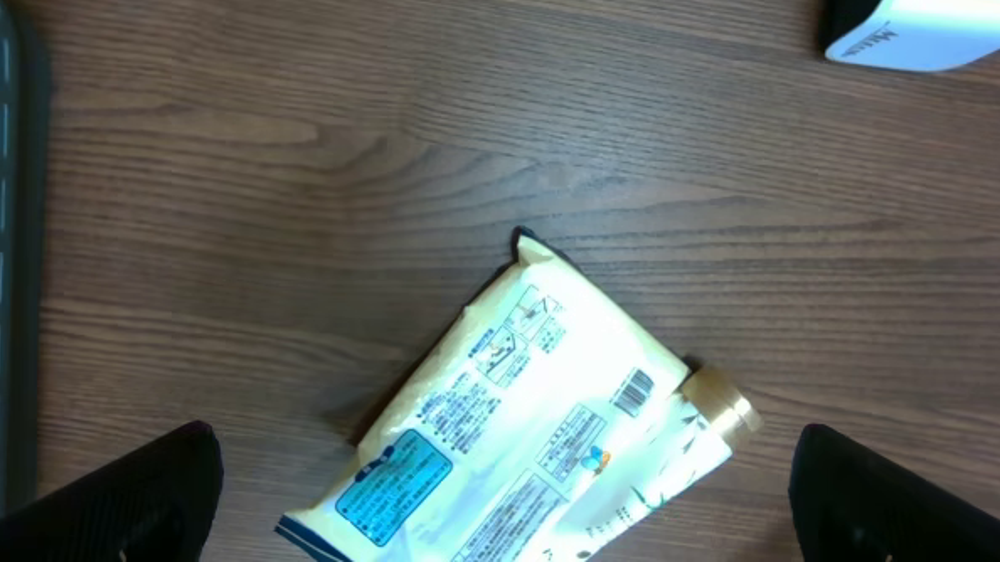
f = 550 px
The gripper needs to line up with the packet seen at [553, 426]; what side-to-side move does that take? I need it in mm. No need to be exact. Don't use digits. right by thirty-two millimetres
how far in front of the tool tip is the packet seen at [553, 426], along the approach
I need it in mm. No need to be exact. Don't use digits. one hundred sixty-seven millimetres
